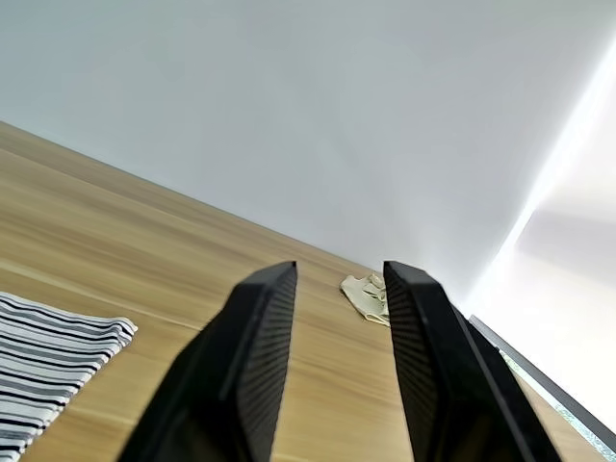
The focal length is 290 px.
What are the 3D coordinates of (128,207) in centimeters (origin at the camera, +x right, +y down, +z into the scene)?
(-31.9, -7.0, 50.5)

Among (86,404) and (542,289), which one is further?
(542,289)

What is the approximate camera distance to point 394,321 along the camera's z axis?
3.18 inches

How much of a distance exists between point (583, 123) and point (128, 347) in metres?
1.07

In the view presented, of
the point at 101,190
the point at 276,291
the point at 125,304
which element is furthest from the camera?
the point at 101,190

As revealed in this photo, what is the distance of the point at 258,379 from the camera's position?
6.2 cm

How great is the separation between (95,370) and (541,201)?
1017mm

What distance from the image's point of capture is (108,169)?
619 mm

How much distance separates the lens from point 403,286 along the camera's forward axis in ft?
0.24

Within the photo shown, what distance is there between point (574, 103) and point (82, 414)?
111.0cm

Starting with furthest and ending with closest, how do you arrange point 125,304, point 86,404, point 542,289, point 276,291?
point 542,289 → point 125,304 → point 86,404 → point 276,291

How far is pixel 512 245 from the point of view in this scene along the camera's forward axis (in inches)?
32.93

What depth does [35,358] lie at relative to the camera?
0.20 m

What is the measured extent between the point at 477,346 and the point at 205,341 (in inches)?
2.27

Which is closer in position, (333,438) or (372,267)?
(333,438)

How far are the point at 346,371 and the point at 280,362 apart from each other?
1.010 feet

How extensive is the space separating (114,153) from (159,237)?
299mm

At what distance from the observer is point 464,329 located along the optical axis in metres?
0.06

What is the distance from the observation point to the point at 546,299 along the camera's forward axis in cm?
74.0

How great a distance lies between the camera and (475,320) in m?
0.87

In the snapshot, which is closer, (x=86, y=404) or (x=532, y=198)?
(x=86, y=404)

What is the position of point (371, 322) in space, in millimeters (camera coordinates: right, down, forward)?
(98, 128, 499)

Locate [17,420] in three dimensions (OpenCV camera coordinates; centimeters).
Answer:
(-17.2, 10.0, 16.5)
